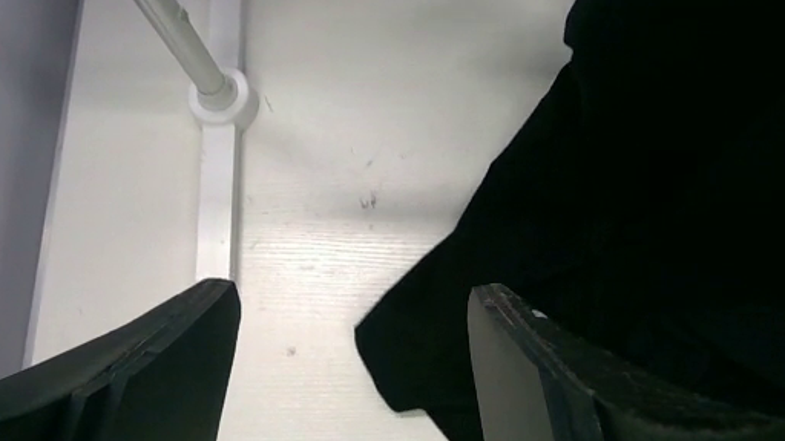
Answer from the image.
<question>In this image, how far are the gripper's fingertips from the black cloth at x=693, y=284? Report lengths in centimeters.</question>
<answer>roughly 36.5 cm</answer>
